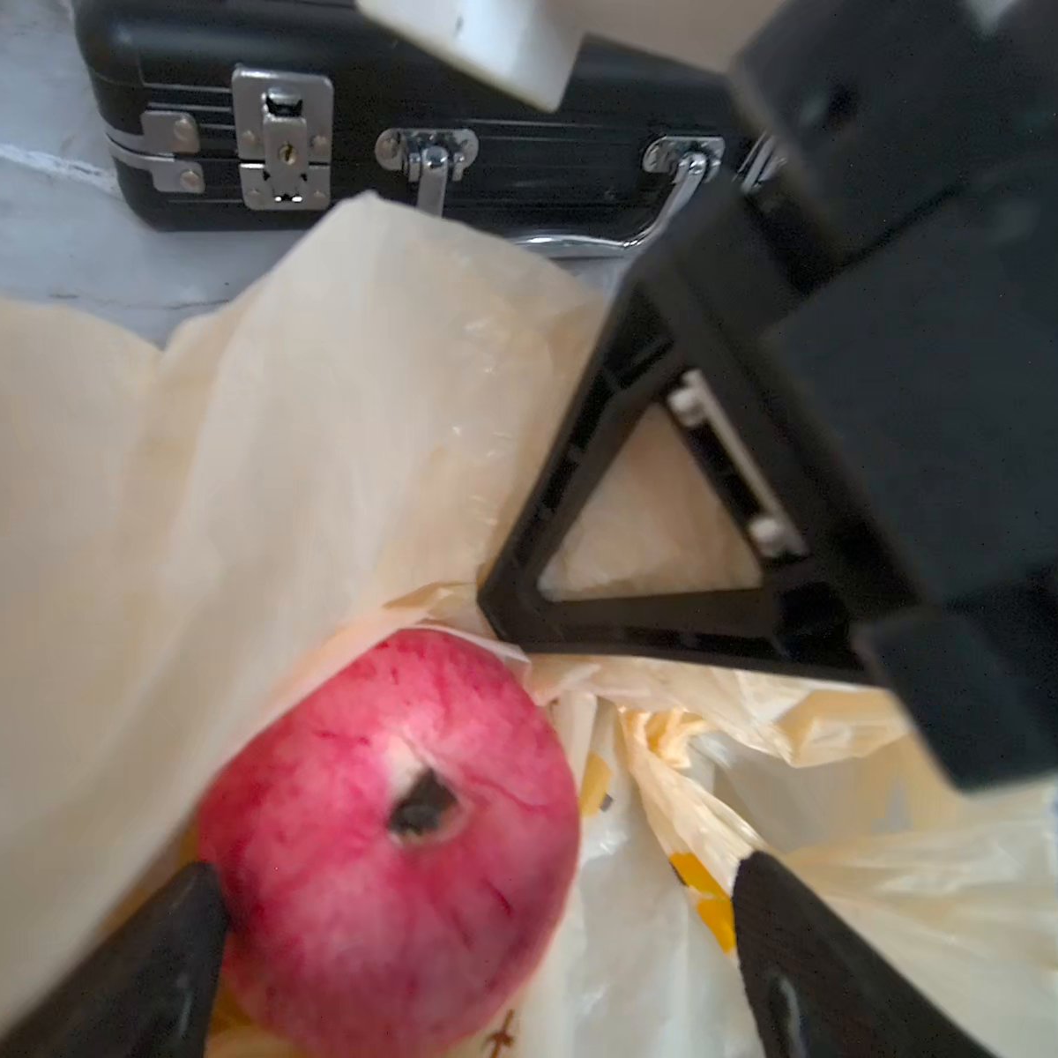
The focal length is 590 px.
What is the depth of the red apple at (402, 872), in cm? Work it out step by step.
Physical span ≈ 5.8 cm
Edge pixels: (285, 713), (503, 1008)
Apparent span = sqrt((503 - 285)^2 + (1008 - 713)^2) = 367 px
Distance from the camera = focal length * physical span / apparent span = 590 * 5.8 / 367 = 9.3 cm
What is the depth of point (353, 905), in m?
0.09
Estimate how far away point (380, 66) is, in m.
0.17
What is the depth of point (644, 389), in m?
0.08
